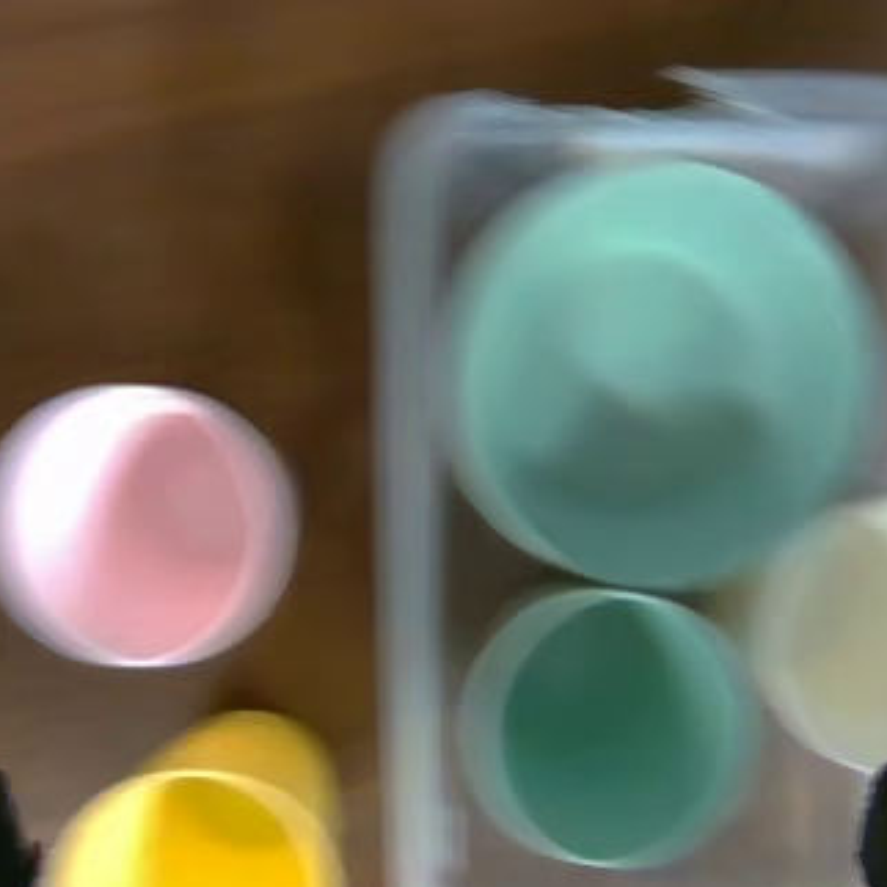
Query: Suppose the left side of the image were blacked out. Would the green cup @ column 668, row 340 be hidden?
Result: No.
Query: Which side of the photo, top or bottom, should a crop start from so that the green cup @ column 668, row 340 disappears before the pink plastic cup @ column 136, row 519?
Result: Top.
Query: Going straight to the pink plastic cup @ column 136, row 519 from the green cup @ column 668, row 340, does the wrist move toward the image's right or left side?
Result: Left.
